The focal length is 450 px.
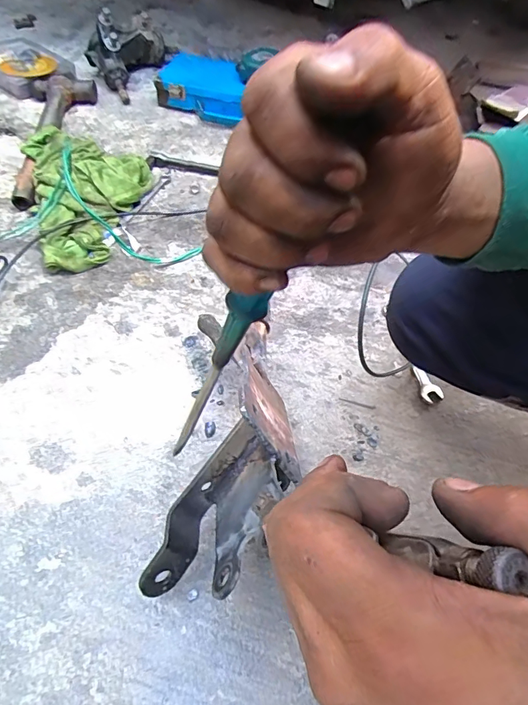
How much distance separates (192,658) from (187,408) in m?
0.251

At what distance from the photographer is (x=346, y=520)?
0.437 feet

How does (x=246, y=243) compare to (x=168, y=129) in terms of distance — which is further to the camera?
(x=168, y=129)

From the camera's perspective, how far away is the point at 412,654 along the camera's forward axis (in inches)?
4.54

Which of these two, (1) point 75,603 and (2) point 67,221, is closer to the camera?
(1) point 75,603

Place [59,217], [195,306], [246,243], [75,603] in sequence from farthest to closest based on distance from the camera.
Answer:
[59,217] → [195,306] → [75,603] → [246,243]

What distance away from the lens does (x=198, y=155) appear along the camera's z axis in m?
0.894

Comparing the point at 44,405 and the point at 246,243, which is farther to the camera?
the point at 44,405

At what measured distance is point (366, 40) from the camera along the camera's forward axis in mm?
139

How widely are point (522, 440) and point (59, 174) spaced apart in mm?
775

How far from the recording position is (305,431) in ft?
1.732

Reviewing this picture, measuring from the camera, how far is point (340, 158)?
152 millimetres

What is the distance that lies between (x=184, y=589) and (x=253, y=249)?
0.369m

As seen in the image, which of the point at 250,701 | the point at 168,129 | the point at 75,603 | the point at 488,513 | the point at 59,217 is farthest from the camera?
the point at 168,129

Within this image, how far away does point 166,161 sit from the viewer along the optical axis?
86.7 cm

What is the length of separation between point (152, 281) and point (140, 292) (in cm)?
2.8

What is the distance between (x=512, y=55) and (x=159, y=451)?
4.961 ft

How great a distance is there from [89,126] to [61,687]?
0.931m

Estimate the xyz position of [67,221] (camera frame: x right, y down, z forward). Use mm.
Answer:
(-297, -198, 683)

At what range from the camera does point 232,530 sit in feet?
1.180

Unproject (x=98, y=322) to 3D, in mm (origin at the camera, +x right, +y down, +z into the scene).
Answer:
(-228, -42, 621)

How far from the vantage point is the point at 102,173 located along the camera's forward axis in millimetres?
754

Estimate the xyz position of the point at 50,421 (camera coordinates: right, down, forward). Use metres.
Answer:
(-0.250, 0.081, 0.528)
